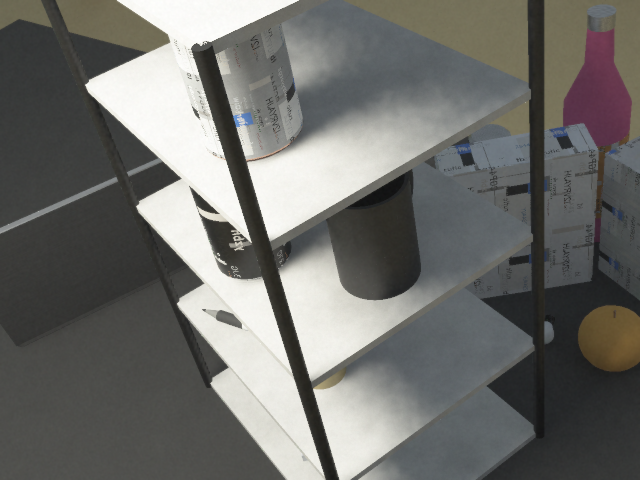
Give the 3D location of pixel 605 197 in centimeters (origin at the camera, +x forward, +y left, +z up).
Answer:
(92.6, -32.5, 4.8)

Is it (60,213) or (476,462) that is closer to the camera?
(476,462)

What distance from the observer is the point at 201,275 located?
698 mm

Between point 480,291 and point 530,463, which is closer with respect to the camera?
point 530,463

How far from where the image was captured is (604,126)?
0.93 meters

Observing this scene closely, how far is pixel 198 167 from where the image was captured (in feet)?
1.89

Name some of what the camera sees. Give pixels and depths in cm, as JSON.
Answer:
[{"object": "laptop", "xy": [79, 256], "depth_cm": 101.8}]

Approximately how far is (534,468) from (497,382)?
0.11 m

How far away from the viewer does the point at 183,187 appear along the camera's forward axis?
2.632ft

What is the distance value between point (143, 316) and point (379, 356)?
0.43 meters

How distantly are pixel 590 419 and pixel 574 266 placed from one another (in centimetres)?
20.2

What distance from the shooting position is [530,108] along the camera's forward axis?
0.58 m

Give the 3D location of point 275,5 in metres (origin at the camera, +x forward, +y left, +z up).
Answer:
(0.430, 0.024, 0.124)

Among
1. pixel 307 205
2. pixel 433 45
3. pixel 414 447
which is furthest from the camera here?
pixel 414 447

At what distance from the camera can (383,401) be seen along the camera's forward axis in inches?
28.85

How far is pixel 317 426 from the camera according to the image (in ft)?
2.00

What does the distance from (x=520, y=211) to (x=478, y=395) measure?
0.21 m

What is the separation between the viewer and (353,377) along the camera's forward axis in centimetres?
76.0
